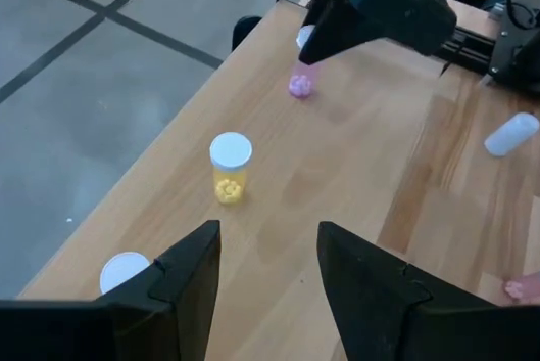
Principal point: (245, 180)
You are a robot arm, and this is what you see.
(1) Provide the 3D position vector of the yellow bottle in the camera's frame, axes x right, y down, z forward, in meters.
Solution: -0.009, -0.018, 0.206
